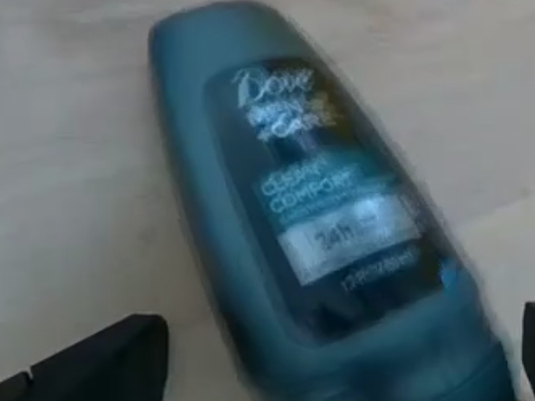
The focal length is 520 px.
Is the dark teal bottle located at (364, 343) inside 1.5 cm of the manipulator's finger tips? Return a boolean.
False

